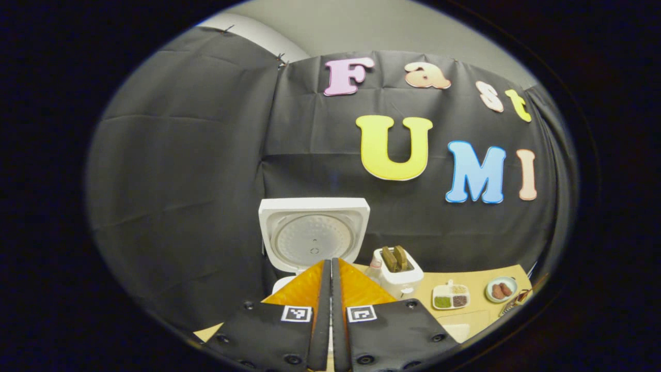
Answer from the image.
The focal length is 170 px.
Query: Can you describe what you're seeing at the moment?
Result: I see my gripper in front of a white appliance with its lid raised, with containers of food on a table to the right and colourful letters on a black curtain behind.
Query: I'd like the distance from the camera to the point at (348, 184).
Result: Roughly 776 millimetres
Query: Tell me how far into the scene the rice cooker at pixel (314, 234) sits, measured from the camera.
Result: Roughly 394 millimetres
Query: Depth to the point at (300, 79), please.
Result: Roughly 855 millimetres
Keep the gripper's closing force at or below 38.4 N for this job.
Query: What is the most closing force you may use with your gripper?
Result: I may use a closing force of up to 38.4 N.
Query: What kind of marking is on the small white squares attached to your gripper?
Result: Black-and-white blocky marker patterns
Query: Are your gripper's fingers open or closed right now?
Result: My gripper looks closed or almost closed, with its two fingers side by side.
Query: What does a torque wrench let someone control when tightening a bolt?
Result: It lets them control how much turning force is applied to the bolt.
